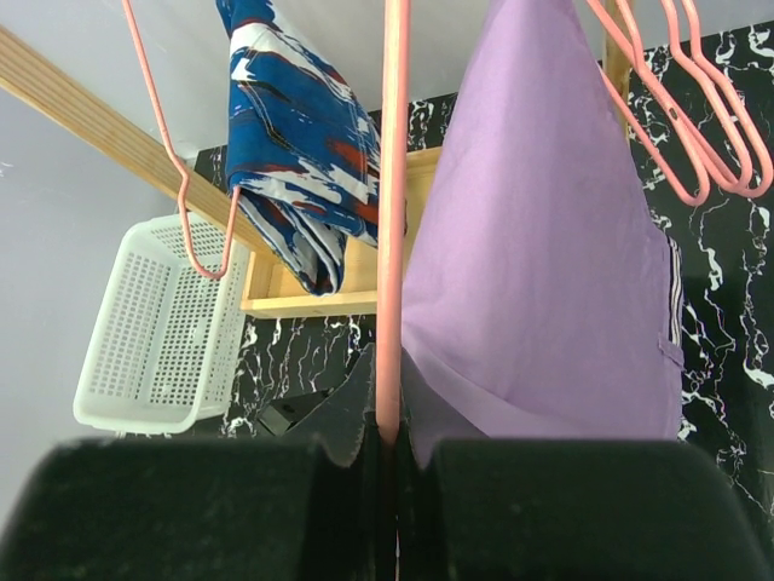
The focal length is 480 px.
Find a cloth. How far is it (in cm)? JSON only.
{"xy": [302, 157], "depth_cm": 49.0}
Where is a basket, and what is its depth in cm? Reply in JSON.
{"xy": [160, 366], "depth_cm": 83.6}
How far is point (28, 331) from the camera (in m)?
0.774
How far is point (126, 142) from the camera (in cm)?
54.3
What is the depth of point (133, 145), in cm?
55.1
